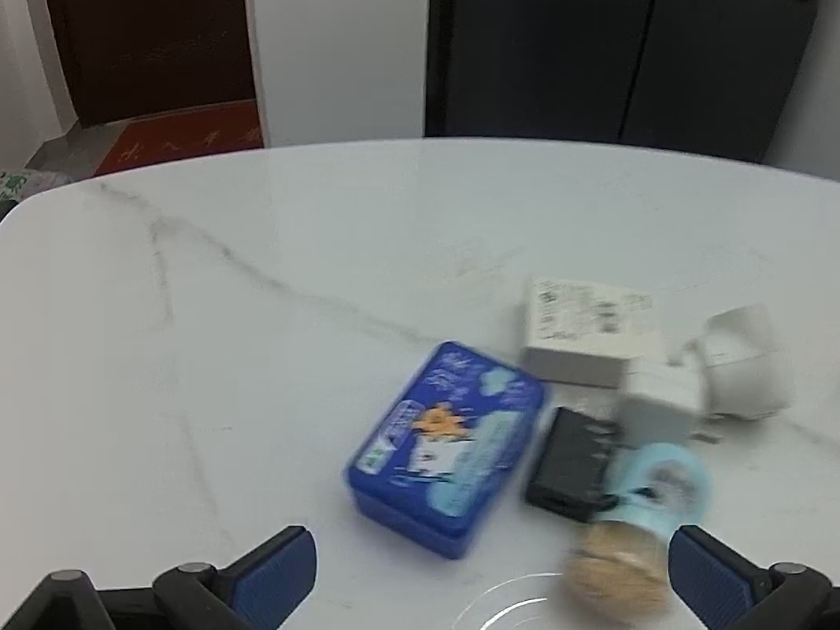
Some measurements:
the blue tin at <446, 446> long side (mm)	87
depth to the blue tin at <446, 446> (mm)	242
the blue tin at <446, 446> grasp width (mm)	57
